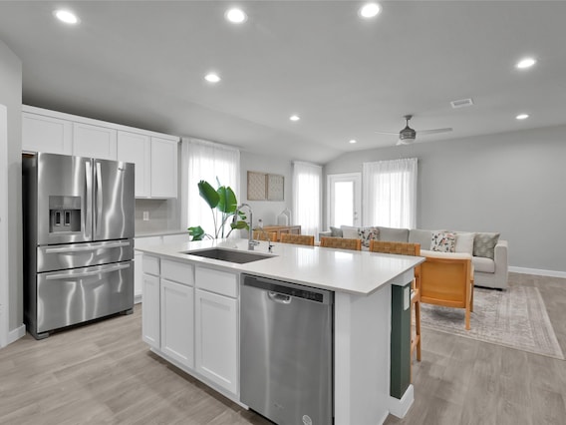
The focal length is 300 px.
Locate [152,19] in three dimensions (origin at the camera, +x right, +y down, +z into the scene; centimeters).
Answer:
(-100, -149, 228)

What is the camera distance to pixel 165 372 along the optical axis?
7.60 feet

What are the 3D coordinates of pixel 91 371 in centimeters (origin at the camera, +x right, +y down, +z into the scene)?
(-151, 125, 232)

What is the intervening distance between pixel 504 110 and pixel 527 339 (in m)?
3.33

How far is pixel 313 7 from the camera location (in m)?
2.15

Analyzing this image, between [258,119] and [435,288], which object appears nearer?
[435,288]

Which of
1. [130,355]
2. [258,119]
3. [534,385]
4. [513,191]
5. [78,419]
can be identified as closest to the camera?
[78,419]

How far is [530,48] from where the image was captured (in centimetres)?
271

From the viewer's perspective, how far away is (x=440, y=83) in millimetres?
3506

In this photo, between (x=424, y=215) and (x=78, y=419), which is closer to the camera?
(x=78, y=419)

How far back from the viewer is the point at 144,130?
4.33 meters

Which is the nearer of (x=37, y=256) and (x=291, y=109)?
(x=37, y=256)

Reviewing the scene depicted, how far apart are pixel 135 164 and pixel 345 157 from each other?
5505mm

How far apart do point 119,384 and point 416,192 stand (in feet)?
21.4

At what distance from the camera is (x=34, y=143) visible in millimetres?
3171

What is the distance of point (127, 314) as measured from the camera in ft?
11.7

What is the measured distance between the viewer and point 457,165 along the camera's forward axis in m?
6.40

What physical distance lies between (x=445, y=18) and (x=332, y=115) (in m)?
2.56

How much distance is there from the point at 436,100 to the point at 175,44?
3358 mm

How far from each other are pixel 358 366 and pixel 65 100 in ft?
13.8

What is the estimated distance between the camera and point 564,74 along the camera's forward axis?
3.30m

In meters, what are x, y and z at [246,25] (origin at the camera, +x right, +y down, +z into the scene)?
(-0.29, -1.49, 2.37)

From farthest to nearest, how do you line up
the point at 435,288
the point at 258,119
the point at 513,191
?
the point at 513,191 → the point at 258,119 → the point at 435,288
